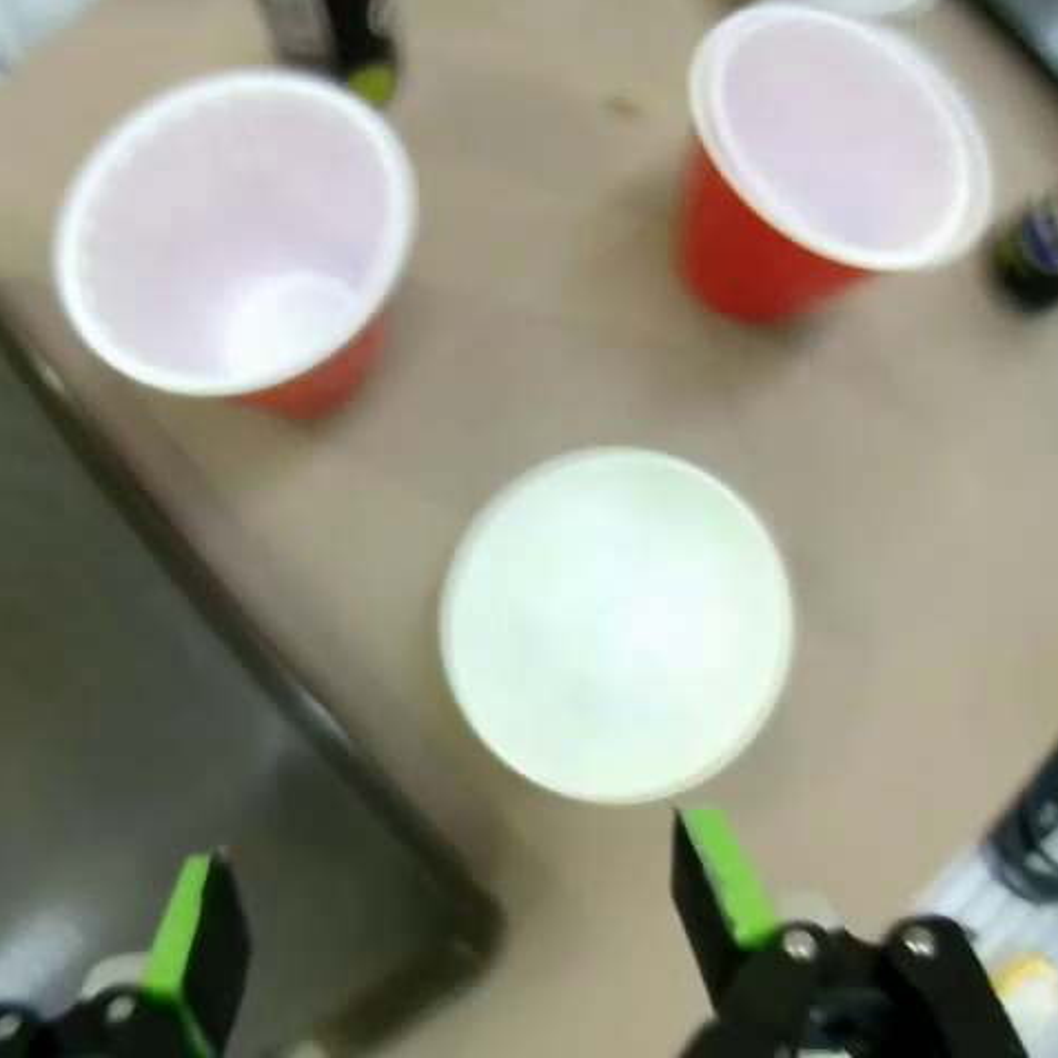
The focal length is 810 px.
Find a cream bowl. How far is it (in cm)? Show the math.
Position in the image: (617, 622)
Edges: (616, 449), (616, 804)
Span in the image = 804 − 449 = 355 px
Physical span ≈ 11.3 cm
Depth = focal length × physical span / span in the image = 810 × 11.3 / 355 = 25.8 cm
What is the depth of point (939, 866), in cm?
28.3
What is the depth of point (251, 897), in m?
0.290
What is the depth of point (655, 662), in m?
0.250
